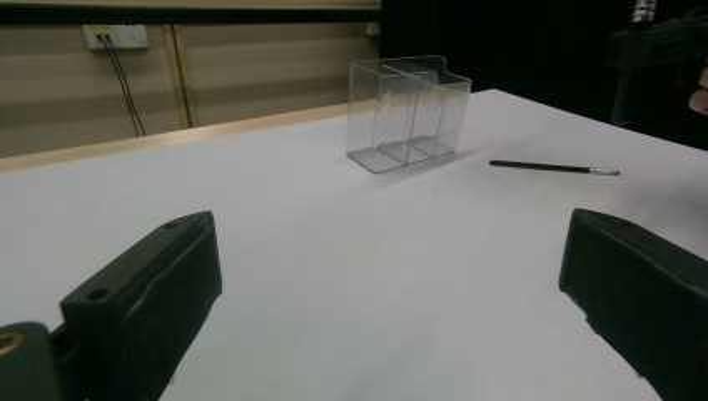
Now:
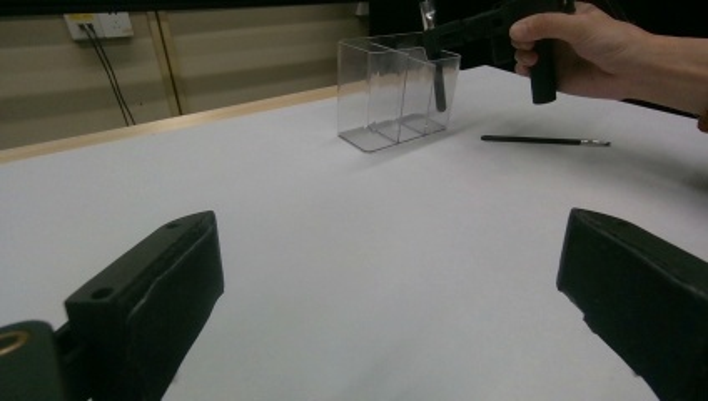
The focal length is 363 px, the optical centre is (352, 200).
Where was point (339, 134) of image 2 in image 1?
[348, 154]
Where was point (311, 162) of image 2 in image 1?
[318, 181]
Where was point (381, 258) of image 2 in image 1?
[387, 283]
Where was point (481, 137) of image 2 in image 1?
[490, 162]
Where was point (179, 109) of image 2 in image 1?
[189, 119]
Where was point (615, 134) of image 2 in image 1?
[625, 163]
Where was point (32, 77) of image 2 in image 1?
[48, 84]
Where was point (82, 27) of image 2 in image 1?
[99, 37]
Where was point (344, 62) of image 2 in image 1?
[356, 83]
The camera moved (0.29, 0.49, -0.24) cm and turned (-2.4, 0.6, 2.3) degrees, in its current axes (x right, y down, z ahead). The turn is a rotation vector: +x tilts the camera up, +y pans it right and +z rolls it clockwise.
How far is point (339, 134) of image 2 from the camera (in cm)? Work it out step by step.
Same point in image 1: (348, 154)
Lens distortion: small
Without the rotation = (348, 154) rotated by (2.4, -0.6, -2.3) degrees = (342, 139)
Shift in y = 139 − 134 = 5 px, too small to triangulate
Depth by eye ≈ 40.0 cm
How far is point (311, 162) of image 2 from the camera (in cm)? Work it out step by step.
Same point in image 1: (318, 181)
Lens distortion: small
Without the rotation = (318, 181) rotated by (2.4, -0.6, -2.3) degrees = (313, 167)
Shift in y = 167 − 162 = 5 px, too small to triangulate
Depth by eye ≈ 35.3 cm
